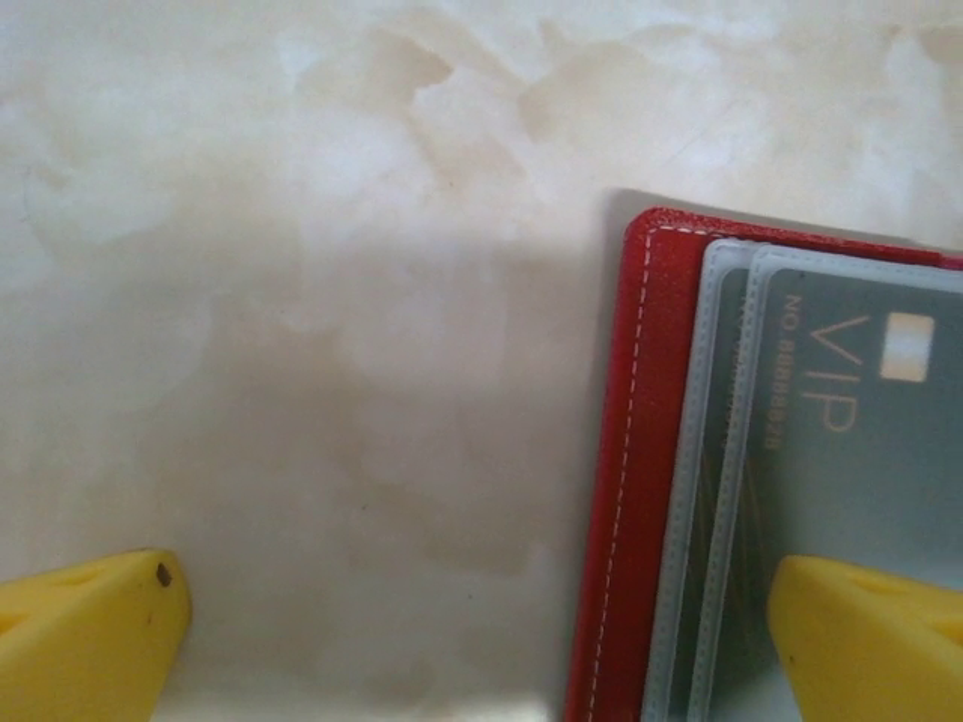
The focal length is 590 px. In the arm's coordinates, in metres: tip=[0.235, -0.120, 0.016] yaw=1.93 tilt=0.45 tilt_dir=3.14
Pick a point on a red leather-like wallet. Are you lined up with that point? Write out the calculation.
Red leather-like wallet: at (667, 239)
Spot straight below the gripper: (469, 566)
Error right in the image ≈ 0.030 m
Error up in the image ≈ 0.055 m
Image right, in the arm's axes = (cos(yaw), sin(yaw)) = (cos(1.93), sin(1.93)) = (-0.352, 0.936)
Image up, in the arm's axes = (-sin(yaw), cos(yaw)) = (-0.936, -0.352)
Move = error right * image right + error up * image up = 0.030 * (-0.352, 0.936) + 0.055 * (-0.936, -0.352) = (-0.062, 0.009) m
Goal = tip + move = (0.235, -0.120) + (-0.062, 0.009) = (0.173, -0.111) m
Distance to move = sqrt((-0.062)^2 + 0.009^2) = 0.063 m
Lined up (within 0.02 m)? 0.063 >= 0.02, so no
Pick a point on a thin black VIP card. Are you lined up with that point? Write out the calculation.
Thin black VIP card: at (853, 450)
Spot straight below the gripper: (469, 566)
Error right in the image ≈ 0.062 m
Error up in the image ≈ 0.020 m
Image right, in the arm's axes = (cos(yaw), sin(yaw)) = (cos(1.93), sin(1.93)) = (-0.352, 0.936)
Image up, in the arm's axes = (-sin(yaw), cos(yaw)) = (-0.936, -0.352)
Move = error right * image right + error up * image up = 0.062 * (-0.352, 0.936) + 0.020 * (-0.936, -0.352) = (-0.041, 0.051) m
Goal = tip + move = (0.235, -0.120) + (-0.041, 0.051) = (0.194, -0.069) m
Distance to move = sqrt((-0.041)^2 + 0.051^2) = 0.065 m
Lined up (within 0.02 m)? 0.065 >= 0.02, so no
